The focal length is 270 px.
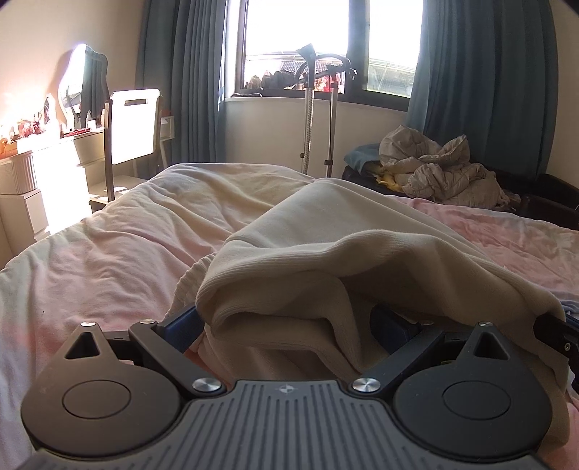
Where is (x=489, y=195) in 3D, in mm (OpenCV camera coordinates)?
(980, -225, 1028)

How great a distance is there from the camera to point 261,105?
159.5 centimetres

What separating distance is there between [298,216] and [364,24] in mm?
1871

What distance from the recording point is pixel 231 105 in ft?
5.348

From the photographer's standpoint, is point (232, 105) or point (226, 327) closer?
point (226, 327)

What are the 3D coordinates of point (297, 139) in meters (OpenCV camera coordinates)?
(0.068, -0.645, 1.635)

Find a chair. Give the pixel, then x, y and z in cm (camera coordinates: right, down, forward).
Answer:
(133,122), at (-72.1, -56.2, 104.6)

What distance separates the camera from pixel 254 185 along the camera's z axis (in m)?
0.481

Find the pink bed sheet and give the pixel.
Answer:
(108, 260)

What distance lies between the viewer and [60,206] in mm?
818

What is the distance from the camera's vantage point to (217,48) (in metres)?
1.356

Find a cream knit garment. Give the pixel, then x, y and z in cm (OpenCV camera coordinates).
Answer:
(325, 253), at (1.6, 0.5, 11.0)

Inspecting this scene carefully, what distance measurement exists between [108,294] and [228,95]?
176.6cm

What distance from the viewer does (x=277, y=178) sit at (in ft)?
1.627

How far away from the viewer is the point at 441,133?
137.5 cm

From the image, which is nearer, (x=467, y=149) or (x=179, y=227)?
(x=179, y=227)

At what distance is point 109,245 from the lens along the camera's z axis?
0.951ft

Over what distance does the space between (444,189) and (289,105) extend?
1.055 m

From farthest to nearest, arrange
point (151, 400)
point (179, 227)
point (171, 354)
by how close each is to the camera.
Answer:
point (179, 227)
point (171, 354)
point (151, 400)

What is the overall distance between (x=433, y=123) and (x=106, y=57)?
6.712 feet
